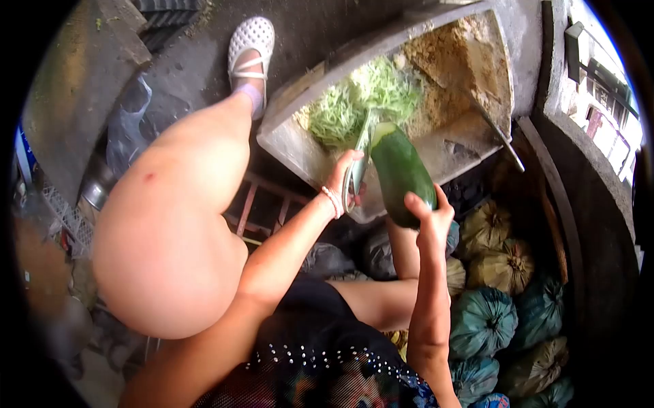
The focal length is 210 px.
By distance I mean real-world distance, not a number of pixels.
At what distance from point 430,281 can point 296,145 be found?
355 mm

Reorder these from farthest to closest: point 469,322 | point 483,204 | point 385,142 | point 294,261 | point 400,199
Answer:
point 483,204 → point 469,322 → point 385,142 → point 400,199 → point 294,261

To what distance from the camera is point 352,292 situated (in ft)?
1.379

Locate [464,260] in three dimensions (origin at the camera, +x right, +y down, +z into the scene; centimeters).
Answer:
(63.0, 29.2, 80.7)

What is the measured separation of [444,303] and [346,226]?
25.53 inches

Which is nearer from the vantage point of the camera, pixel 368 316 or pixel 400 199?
pixel 400 199

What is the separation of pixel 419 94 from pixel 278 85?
0.349 m

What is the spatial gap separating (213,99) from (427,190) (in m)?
0.494

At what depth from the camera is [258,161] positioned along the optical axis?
563mm

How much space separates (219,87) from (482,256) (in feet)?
3.719

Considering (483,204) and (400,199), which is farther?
(483,204)

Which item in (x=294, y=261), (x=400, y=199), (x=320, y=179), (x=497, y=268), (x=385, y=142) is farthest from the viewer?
(x=497, y=268)

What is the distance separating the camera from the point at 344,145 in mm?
460

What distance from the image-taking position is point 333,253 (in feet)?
3.054

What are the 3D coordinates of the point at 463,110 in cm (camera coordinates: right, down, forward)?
(39.3, -25.8, 48.7)

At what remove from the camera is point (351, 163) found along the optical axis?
0.343m

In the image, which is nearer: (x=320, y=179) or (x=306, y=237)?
(x=306, y=237)

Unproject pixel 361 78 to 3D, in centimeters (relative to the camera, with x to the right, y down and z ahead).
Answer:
(6.4, -24.9, 38.0)

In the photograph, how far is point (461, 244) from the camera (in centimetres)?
86.7

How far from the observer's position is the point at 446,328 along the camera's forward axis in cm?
27.7

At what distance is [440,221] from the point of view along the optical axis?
30.2cm

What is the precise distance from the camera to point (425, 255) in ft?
1.037

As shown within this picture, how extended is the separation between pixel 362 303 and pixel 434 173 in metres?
0.352
